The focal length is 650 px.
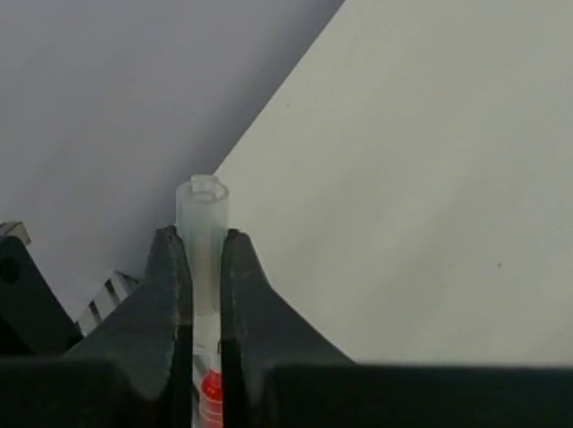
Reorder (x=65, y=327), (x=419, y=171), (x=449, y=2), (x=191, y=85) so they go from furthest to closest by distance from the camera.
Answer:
(x=191, y=85), (x=449, y=2), (x=419, y=171), (x=65, y=327)

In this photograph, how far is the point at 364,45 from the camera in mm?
587

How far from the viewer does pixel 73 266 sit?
67.2cm

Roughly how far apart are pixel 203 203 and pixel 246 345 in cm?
5.5

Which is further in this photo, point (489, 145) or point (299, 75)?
point (299, 75)

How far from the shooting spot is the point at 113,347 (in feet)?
0.265

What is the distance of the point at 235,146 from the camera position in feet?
2.276

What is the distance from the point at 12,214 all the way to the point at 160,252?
544 millimetres

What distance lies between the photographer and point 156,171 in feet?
2.178

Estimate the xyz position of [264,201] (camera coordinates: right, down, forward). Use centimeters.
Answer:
(-2.0, -1.2, 58.5)

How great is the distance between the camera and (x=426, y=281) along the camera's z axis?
446 mm

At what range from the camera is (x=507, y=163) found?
0.444 metres

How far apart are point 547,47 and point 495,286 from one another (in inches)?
6.89

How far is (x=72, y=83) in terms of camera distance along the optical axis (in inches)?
22.72

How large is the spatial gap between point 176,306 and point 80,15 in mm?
518

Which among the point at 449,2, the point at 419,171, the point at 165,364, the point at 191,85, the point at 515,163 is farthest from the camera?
the point at 191,85

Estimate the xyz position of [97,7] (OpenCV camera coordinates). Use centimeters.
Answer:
(-16.8, -18.4, 55.3)

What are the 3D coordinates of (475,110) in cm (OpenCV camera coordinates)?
(13.5, -7.5, 47.8)

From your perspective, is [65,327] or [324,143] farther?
[324,143]

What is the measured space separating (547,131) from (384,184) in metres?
0.121

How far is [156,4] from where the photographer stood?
0.578 m

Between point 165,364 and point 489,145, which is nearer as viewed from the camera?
point 165,364

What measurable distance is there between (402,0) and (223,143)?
231mm
